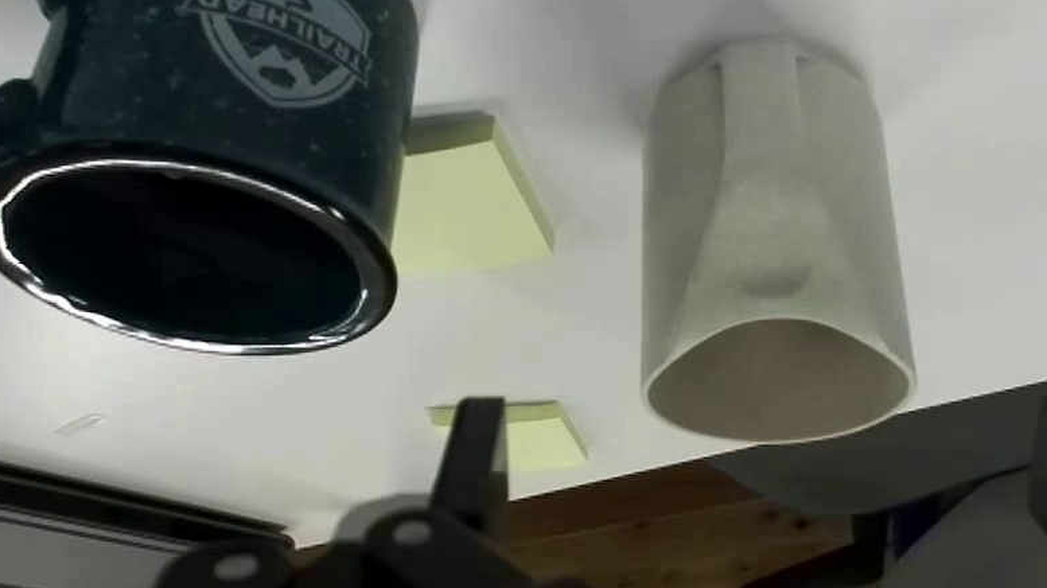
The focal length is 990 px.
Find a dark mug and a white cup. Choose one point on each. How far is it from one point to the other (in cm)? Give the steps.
Dark mug: at (182, 162), depth ≈ 21.2 cm
White cup: at (779, 359), depth ≈ 32.1 cm
Offset across the image ≈ 15.7 cm
Depth offset = 32.1 - 21.2 = 10.9 cm
Total distance = √(offset across the image² + depth offset²) = √(15.7² + 10.9²) = 19.1 cm
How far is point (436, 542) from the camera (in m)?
0.112
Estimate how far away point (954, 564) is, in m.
1.325
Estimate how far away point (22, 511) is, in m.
0.678
